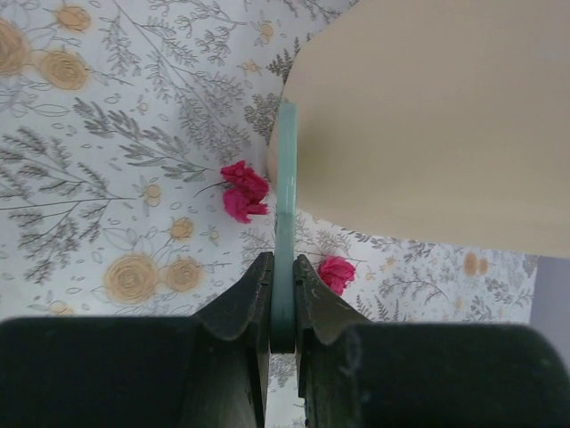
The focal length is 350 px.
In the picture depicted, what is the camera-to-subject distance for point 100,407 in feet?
0.097

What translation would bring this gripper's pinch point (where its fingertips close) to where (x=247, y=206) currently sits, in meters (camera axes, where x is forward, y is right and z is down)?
(0.152, -0.032, -0.029)

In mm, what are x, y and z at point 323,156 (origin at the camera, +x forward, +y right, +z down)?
(255, 28, -45)

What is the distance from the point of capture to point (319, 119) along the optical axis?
0.877ft

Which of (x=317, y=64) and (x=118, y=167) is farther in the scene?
(x=317, y=64)

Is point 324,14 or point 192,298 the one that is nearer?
point 192,298

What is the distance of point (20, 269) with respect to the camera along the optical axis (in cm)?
23.2

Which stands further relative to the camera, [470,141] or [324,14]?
[324,14]

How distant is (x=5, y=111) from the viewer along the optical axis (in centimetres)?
22.8

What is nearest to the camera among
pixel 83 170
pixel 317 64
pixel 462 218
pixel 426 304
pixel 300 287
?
pixel 300 287

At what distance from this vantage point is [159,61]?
28.2 cm

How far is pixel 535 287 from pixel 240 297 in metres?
0.795

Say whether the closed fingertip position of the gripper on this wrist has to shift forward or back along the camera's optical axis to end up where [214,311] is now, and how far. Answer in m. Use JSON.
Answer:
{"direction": "back", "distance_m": 0.064}

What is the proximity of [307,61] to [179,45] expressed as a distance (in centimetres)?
11.2

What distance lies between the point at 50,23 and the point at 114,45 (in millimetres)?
41

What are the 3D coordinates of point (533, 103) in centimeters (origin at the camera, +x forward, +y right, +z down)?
(13.5, 9.7, -4.5)

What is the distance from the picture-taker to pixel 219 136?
1.022ft

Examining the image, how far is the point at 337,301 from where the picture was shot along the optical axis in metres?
0.094

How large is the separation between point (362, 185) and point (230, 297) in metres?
0.155

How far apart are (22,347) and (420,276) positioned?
1.621ft

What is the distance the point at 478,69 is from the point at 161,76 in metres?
0.233

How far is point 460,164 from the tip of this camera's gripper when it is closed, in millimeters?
99

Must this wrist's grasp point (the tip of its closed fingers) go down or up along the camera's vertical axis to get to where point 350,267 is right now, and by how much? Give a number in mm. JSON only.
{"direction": "down", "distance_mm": 34}

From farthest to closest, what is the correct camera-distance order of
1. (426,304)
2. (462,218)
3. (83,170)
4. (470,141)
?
(426,304) > (83,170) > (462,218) > (470,141)

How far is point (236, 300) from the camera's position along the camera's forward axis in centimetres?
9.4

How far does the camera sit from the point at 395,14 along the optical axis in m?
0.214

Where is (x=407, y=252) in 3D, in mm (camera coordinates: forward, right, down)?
(459, 160, 47)
